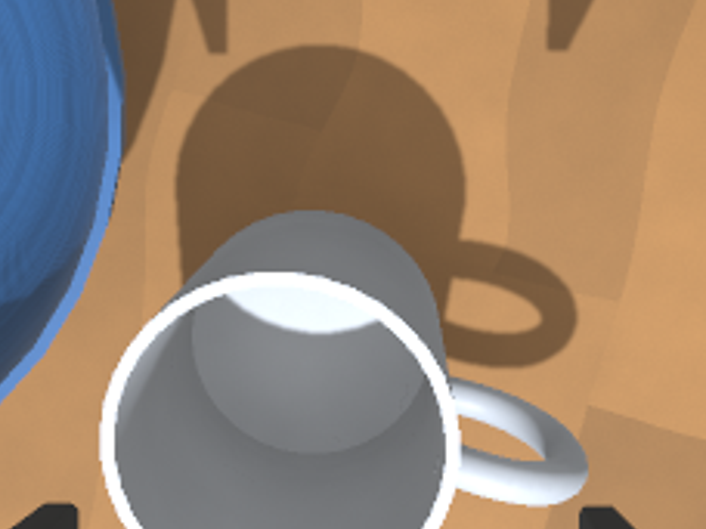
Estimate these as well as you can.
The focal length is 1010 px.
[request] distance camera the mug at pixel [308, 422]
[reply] 30.4 cm
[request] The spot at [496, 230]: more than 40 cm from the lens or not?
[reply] no
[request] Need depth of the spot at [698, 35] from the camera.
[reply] 28.1 cm
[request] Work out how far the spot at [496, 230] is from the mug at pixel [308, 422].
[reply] 8.0 cm
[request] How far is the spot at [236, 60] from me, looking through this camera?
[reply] 28.7 cm
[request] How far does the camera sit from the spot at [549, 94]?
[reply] 28.6 cm
